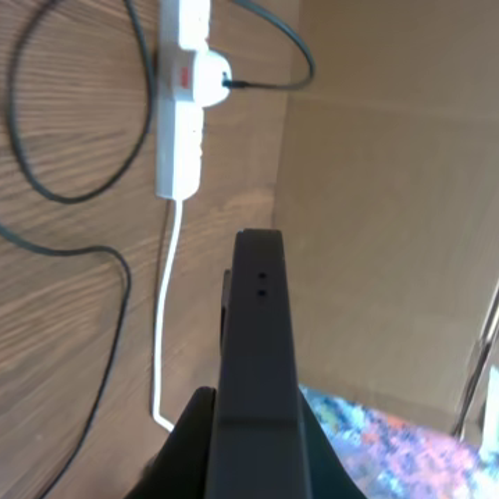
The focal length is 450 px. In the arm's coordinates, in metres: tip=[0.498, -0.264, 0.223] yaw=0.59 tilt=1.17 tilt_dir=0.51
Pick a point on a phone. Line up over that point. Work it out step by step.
Phone: at (257, 348)
Where the gripper would land: left of the image
Offset right in the image ≈ 0.000 m
Offset up in the image ≈ 0.019 m
Image right, in the arm's axes = (cos(yaw), sin(yaw)) = (cos(0.59), sin(0.59)) = (0.831, 0.556)
Image up, in the arm's axes = (-sin(yaw), cos(yaw)) = (-0.556, 0.831)
Move = offset right × image right + offset up × image up = 0.000 × (0.831, 0.556) + 0.019 × (-0.556, 0.831) = (-0.011, 0.016) m
New position = tip + move = (0.498, -0.264) + (-0.011, 0.016) = (0.487, -0.248) m
Length of the move = √((-0.011)² + 0.016²) = 0.019 m
Lined up already (within 0.02 m)? 0.019 < 0.02, so yes
